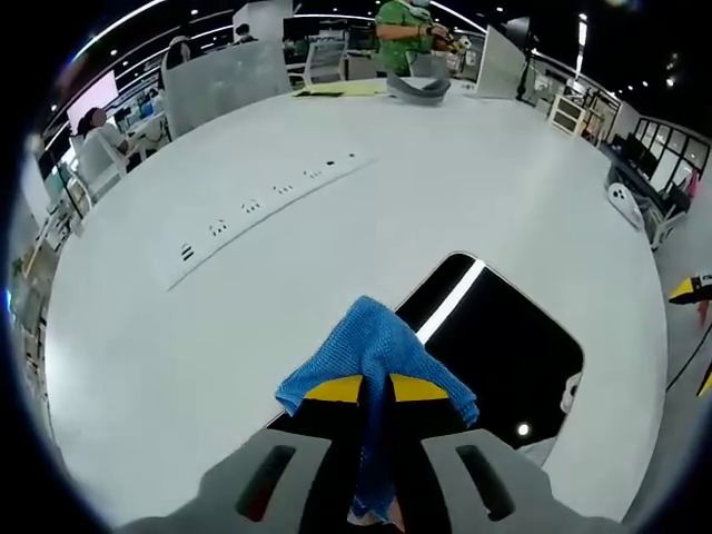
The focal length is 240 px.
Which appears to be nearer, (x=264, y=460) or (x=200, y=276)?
(x=264, y=460)

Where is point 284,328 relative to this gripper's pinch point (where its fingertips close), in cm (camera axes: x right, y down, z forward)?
(-5.7, -1.1, 3.1)

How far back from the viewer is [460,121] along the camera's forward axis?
1.416 ft

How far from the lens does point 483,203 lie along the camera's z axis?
9.64 inches

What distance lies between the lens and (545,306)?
169 millimetres

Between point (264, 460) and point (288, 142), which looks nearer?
point (264, 460)

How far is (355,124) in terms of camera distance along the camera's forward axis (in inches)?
14.63

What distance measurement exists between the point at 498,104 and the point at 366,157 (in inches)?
35.88

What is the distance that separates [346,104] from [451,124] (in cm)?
25.3

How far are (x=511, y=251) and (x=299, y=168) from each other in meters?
0.266

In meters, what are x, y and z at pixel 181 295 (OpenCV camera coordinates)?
(-0.171, 0.021, 0.164)

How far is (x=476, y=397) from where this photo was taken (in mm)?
125

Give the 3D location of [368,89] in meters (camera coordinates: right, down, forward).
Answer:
(0.000, -0.567, 0.570)

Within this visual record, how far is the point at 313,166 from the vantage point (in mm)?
275

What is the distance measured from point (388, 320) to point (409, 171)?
214 mm

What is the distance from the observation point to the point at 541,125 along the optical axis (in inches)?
24.99

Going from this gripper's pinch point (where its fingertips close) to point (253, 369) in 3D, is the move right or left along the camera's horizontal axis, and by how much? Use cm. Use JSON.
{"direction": "left", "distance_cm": 7.6}

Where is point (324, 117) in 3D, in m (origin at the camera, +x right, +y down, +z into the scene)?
(-0.090, -0.314, 0.398)

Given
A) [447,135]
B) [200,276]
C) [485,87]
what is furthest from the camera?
[485,87]

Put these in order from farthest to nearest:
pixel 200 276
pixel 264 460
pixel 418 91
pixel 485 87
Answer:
pixel 485 87 > pixel 418 91 > pixel 200 276 > pixel 264 460

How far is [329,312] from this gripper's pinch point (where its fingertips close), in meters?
0.052

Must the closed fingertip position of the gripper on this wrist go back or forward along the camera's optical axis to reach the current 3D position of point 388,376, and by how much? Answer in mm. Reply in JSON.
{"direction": "back", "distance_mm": 18}

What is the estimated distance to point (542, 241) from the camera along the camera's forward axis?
0.706 ft

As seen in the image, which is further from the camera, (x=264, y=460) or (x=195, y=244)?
(x=195, y=244)

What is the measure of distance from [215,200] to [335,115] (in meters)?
0.313

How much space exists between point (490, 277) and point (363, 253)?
109 mm

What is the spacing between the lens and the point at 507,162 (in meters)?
0.323
